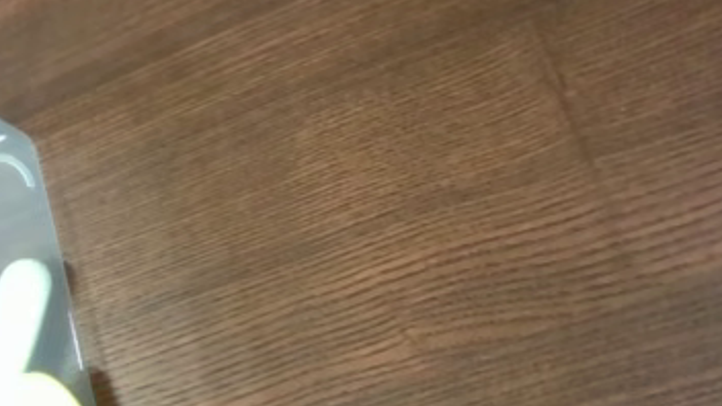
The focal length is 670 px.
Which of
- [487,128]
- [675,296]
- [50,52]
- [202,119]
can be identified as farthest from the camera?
[50,52]

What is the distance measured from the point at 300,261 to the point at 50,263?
105 mm

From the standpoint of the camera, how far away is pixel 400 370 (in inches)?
8.86

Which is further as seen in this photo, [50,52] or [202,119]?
[50,52]

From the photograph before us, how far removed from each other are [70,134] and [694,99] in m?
0.23

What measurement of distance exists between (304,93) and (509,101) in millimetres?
75

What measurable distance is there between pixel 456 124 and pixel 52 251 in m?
0.17

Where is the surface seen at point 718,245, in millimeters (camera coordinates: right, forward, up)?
(109, 217, -13)

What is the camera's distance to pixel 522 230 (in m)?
0.23

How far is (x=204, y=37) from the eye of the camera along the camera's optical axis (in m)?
0.27

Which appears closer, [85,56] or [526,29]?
[526,29]

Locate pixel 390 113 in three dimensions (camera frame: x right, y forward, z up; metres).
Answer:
(0.010, 0.245, 0.033)

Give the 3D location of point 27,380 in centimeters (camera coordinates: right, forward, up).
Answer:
(-12.8, 24.4, -6.8)

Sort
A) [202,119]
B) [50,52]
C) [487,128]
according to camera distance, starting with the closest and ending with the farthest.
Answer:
[487,128] < [202,119] < [50,52]

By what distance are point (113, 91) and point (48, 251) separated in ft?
0.23

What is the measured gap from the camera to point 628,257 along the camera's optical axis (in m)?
0.22

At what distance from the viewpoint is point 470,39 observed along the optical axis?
0.25 metres

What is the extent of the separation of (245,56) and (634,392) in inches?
7.10

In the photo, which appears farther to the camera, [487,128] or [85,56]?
[85,56]

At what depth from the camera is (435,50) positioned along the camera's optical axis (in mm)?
247

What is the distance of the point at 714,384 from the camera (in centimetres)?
20.8

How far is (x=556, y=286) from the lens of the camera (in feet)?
0.73

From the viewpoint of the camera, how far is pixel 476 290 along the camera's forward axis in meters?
0.23
